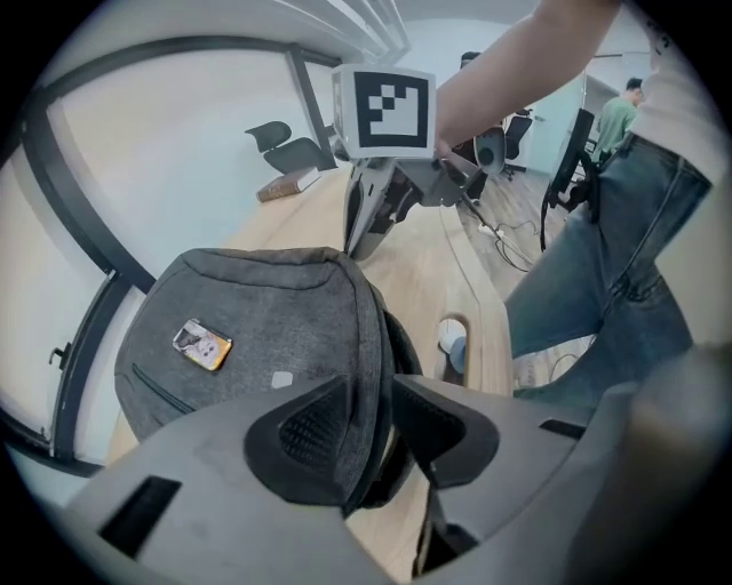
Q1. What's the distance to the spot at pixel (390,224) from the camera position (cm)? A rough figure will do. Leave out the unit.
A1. 17

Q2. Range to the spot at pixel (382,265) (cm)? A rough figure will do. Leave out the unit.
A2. 24

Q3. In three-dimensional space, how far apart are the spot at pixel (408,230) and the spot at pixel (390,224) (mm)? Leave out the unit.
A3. 121

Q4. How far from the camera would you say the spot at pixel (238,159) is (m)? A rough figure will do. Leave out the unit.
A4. 0.67

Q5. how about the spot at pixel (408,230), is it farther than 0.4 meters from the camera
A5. No

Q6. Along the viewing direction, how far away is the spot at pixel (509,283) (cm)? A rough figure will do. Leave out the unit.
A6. 102

